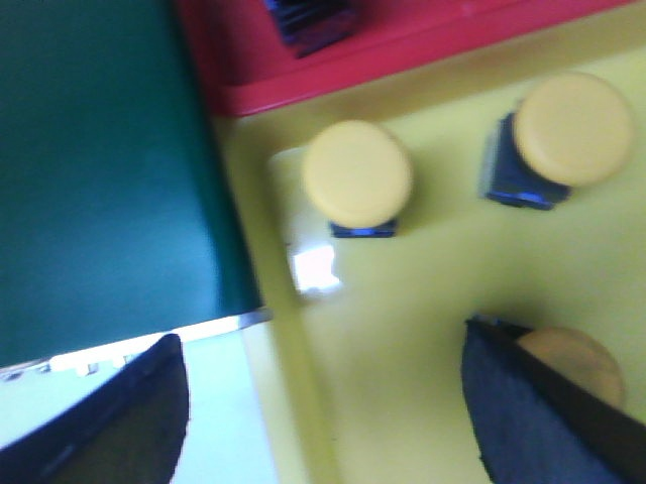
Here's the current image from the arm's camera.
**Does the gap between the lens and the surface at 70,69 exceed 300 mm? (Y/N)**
N.

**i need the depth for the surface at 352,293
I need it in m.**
~0.243 m.

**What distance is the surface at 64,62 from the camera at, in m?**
~0.191 m.

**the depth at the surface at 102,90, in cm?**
~18.9 cm.

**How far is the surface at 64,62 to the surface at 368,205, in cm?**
~12.9 cm.

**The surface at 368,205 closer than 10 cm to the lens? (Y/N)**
N.

